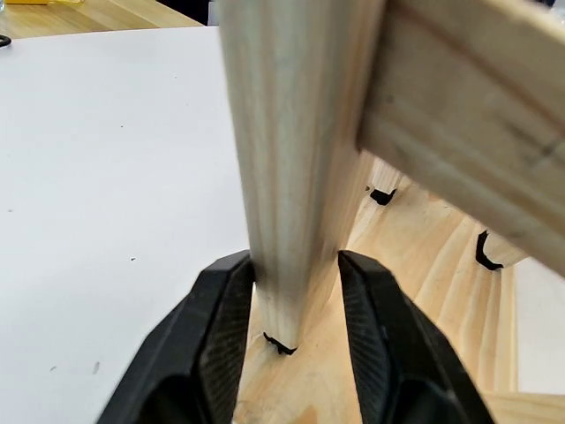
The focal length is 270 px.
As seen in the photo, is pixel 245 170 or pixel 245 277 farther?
pixel 245 277

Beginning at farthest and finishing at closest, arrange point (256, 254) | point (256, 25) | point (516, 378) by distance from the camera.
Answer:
1. point (516, 378)
2. point (256, 254)
3. point (256, 25)

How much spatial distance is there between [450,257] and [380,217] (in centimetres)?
6.0

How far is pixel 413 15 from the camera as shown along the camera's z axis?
0.129ft

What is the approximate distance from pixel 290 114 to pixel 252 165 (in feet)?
0.056

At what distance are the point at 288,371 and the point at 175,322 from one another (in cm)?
7.5

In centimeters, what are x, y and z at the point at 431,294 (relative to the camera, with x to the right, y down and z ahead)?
(9.1, 4.0, 17.5)

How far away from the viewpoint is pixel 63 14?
14.82 inches

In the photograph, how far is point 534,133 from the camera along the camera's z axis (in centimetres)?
4.6

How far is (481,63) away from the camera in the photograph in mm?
39

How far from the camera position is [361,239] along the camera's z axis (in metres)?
0.187

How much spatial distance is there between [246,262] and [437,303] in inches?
5.60

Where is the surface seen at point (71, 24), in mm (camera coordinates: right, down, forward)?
(-304, -288, 362)

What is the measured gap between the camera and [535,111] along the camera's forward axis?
43mm

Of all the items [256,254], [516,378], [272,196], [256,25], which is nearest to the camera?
[256,25]

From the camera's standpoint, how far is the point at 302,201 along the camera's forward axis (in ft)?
0.198

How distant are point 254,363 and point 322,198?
0.090 metres

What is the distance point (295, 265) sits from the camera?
0.253ft

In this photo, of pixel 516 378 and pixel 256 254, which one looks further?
pixel 516 378

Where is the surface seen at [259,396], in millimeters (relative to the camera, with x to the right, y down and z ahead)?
(-13, 67, 112)

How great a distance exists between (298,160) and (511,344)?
219 mm

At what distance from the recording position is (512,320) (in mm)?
198

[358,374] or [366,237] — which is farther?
[366,237]
